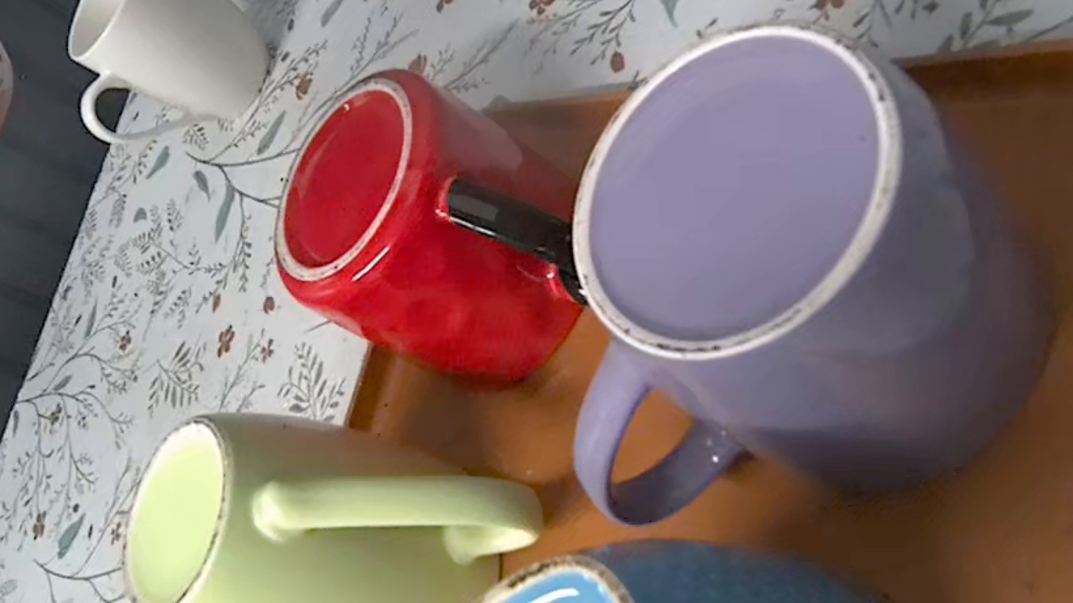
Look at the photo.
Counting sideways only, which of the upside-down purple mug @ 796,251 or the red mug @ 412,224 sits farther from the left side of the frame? the upside-down purple mug
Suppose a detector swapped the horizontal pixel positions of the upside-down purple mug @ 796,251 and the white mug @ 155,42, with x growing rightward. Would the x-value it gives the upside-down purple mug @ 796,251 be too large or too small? too small
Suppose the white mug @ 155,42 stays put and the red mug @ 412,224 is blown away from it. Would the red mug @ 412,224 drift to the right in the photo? yes
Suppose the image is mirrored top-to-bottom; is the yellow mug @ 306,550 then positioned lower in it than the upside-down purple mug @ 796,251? no
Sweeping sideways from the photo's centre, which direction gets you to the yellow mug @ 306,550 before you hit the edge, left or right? left
